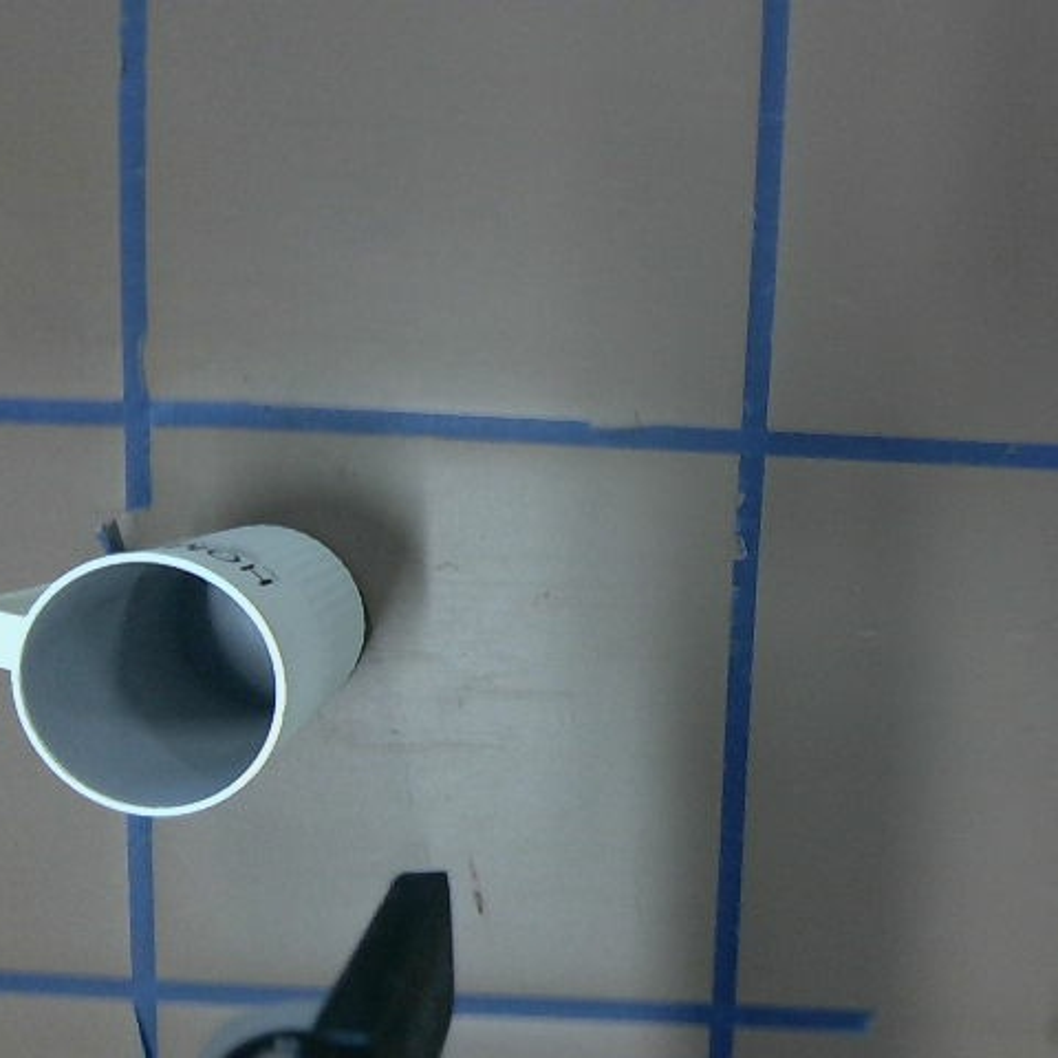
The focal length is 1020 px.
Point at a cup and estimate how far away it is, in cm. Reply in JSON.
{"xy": [177, 671], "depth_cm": 39.6}
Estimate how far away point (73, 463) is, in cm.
39.8
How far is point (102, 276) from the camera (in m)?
0.389
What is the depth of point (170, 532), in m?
0.402
